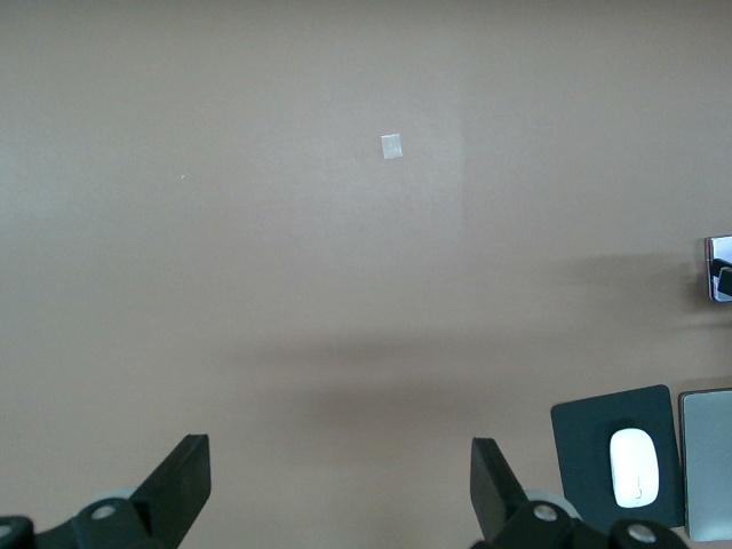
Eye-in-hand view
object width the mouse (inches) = 2.3
